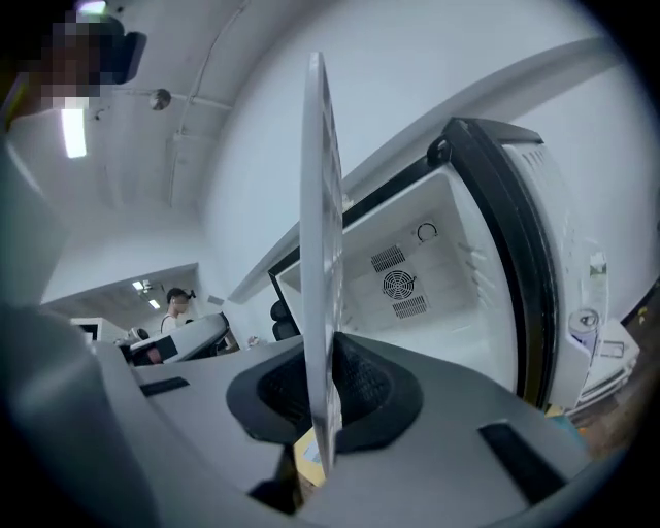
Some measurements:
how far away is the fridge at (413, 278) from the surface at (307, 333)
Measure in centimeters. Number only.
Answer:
35.1
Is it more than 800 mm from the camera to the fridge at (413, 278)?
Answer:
no
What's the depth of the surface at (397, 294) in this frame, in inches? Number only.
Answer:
15.1
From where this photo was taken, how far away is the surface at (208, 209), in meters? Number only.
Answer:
1.541
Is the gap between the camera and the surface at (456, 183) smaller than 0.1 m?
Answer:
no
